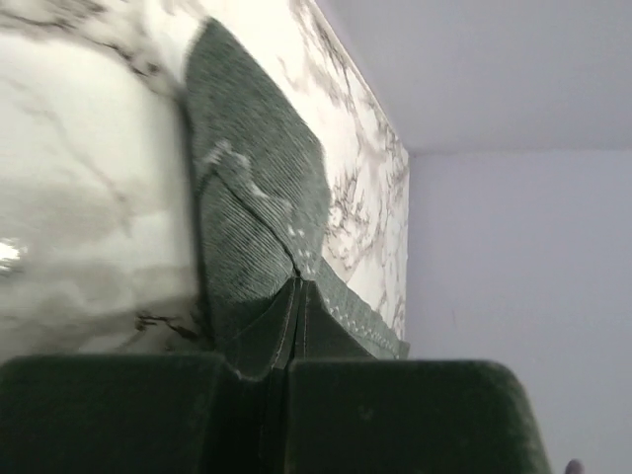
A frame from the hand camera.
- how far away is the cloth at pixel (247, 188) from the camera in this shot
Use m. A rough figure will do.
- The depth is 0.12m.
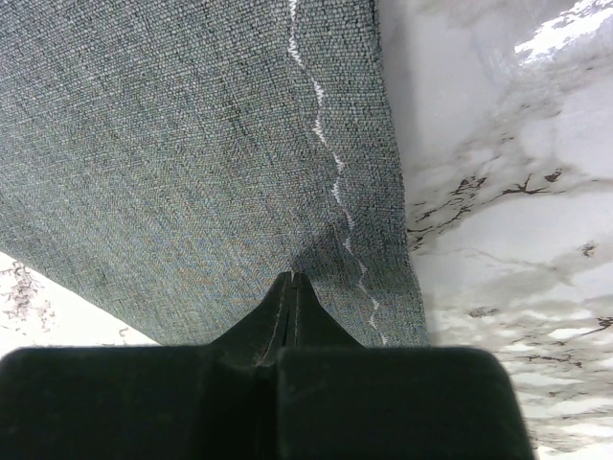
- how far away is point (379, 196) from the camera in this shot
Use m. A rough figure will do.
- The depth is 0.12m.
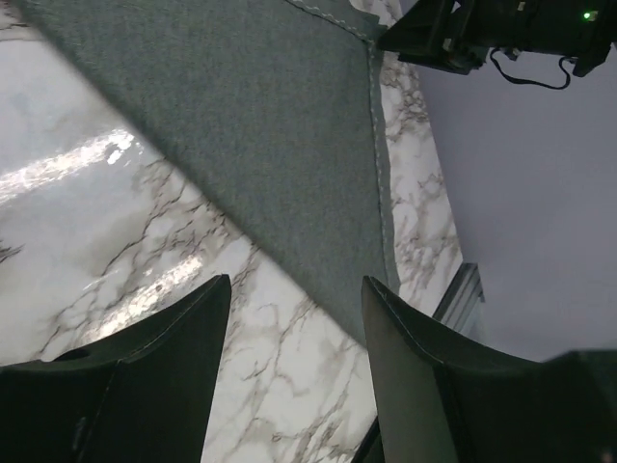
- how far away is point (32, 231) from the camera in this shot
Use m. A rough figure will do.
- The depth is 0.21m.
